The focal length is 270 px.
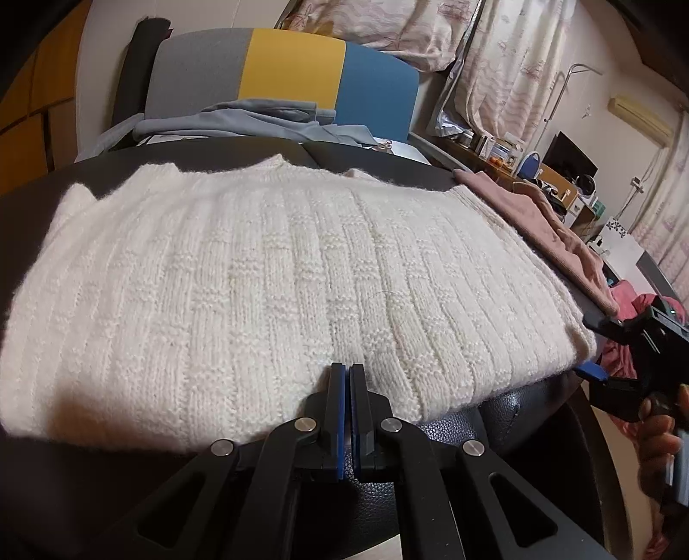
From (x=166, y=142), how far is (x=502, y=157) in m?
1.637

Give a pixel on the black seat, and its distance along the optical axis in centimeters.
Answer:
(508,413), 14.9 centimeters

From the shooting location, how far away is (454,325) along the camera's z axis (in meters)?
0.137

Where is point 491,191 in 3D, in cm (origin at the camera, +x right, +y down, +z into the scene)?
(34.4, -25.9, 50.6)

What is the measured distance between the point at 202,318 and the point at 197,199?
113mm

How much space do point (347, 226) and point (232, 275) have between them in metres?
0.087

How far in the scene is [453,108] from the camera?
1.090 meters

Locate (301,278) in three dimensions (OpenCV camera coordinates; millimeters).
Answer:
(-21, -13, 138)

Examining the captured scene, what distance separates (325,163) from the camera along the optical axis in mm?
387

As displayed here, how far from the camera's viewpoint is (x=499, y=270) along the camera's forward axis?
0.647ft

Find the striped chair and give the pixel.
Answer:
(293, 69)

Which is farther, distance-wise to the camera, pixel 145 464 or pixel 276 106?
pixel 276 106

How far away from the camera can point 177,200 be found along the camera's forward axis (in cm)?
16.4

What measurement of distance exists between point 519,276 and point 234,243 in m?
0.232

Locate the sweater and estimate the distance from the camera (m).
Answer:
(267, 275), 0.133 m

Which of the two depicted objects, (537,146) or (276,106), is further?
(537,146)

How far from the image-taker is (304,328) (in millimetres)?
122

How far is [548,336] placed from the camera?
0.162 metres

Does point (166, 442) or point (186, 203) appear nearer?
point (166, 442)

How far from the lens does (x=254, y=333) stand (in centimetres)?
11.2
